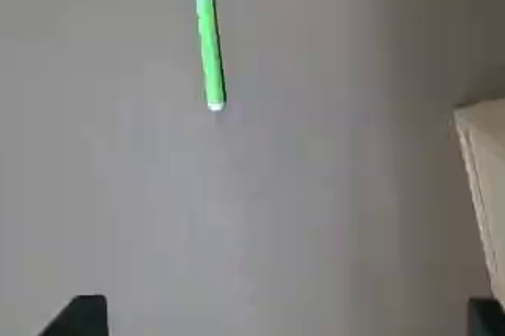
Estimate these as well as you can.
With a tolerance of 5 cm, is the gripper pointed at the green stick?
A. No
B. Yes
=> A.
Ignoring left-right and up-down, how far ahead of the fingers along the tool axis is the green stick?
A. 19.2 cm
B. 41.7 cm
C. 8.8 cm
=> B.
